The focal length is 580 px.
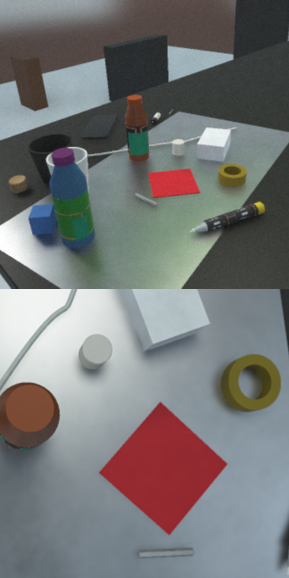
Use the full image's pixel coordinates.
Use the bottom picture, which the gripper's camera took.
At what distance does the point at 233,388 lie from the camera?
20.45 inches

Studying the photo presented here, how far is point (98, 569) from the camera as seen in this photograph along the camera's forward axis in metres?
0.500

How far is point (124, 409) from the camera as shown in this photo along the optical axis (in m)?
0.514

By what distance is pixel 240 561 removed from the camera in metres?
0.532

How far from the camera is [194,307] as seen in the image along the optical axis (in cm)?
49.9

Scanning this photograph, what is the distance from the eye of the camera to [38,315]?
0.501 meters

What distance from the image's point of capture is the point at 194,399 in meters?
0.530
